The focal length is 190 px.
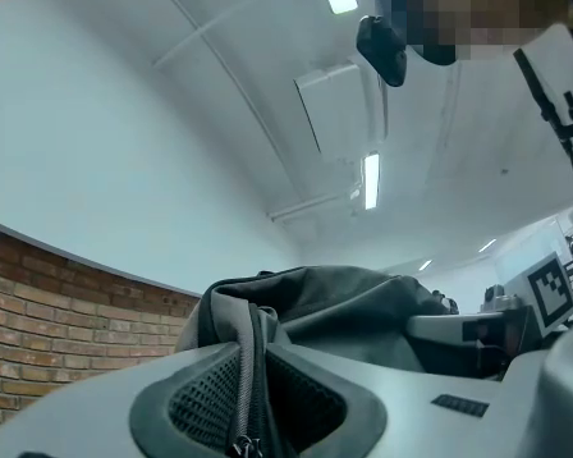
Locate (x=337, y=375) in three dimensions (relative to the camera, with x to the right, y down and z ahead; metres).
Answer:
(0.022, 0.056, 0.064)

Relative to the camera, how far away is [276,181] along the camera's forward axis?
2.656 meters

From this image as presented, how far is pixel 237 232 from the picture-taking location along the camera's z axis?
1.755 meters

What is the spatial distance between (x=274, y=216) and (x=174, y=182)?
182.1 cm

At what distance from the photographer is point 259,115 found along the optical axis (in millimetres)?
1828

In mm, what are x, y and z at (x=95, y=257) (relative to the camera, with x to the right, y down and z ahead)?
(-738, 95, 528)

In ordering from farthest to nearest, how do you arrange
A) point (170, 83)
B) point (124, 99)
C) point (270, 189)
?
point (270, 189) > point (170, 83) > point (124, 99)

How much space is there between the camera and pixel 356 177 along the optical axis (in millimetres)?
2701

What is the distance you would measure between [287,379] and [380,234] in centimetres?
425.2

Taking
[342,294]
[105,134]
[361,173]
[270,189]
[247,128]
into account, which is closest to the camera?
[342,294]

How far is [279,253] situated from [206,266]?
1659 mm

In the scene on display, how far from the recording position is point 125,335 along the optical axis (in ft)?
2.062

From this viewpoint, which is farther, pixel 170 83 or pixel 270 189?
pixel 270 189

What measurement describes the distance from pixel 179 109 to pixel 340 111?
1378 millimetres

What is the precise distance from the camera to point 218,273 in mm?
1292

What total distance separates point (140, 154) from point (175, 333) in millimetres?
1082

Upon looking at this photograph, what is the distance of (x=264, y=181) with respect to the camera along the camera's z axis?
2605mm

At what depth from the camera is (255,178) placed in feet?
8.292

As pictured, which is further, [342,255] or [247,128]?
[342,255]

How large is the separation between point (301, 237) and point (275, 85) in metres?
2.764

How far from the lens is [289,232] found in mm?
3693

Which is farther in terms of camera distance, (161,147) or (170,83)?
(170,83)

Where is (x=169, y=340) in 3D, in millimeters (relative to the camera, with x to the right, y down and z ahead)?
(-647, 632, 853)
